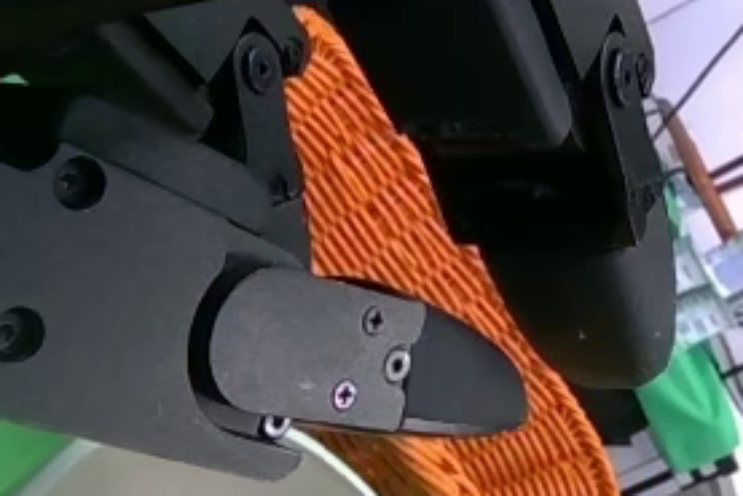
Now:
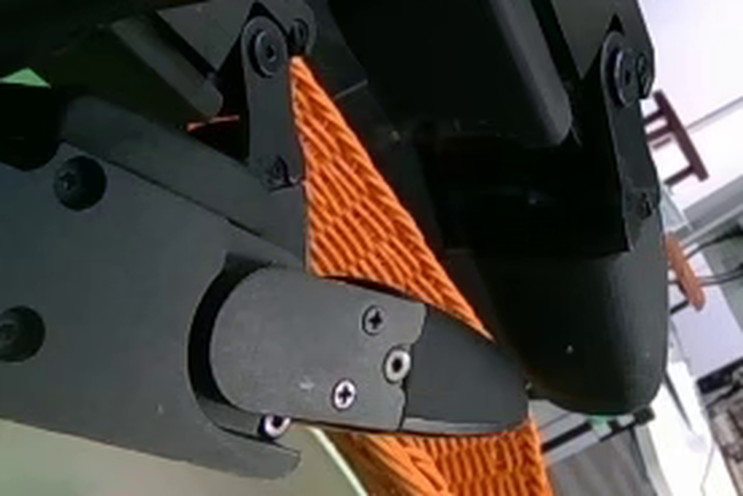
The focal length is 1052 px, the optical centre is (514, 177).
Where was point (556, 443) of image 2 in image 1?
[635, 490]
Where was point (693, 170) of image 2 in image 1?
out of view
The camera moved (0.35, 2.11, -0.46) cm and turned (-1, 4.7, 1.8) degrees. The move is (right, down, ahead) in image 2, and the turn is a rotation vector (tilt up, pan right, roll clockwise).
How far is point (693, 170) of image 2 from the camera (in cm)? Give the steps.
Match in image 1: out of view, so can't triangulate
Depth: about 131.8 cm
